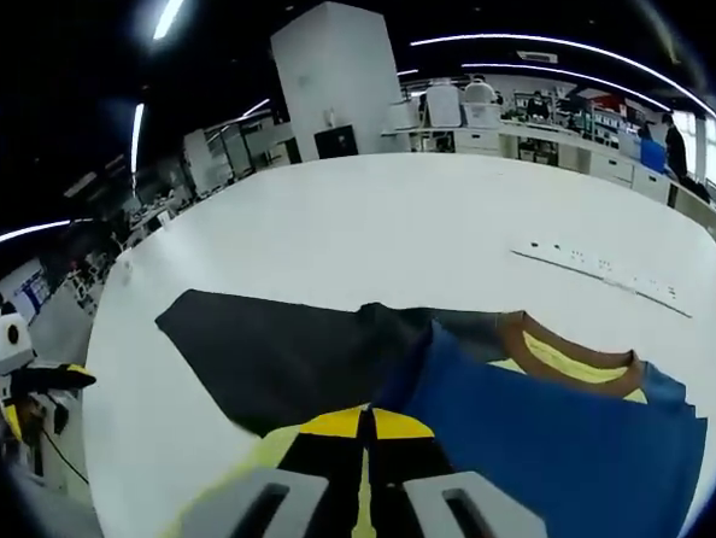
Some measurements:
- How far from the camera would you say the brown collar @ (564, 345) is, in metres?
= 0.144
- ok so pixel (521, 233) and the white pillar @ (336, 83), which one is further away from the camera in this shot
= white pillar @ (336, 83)
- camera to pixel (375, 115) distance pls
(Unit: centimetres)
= 243.8
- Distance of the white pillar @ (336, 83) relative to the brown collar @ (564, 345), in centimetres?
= 289.8
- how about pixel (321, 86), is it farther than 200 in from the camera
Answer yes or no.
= No.
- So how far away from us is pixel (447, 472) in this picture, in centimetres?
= 5.6
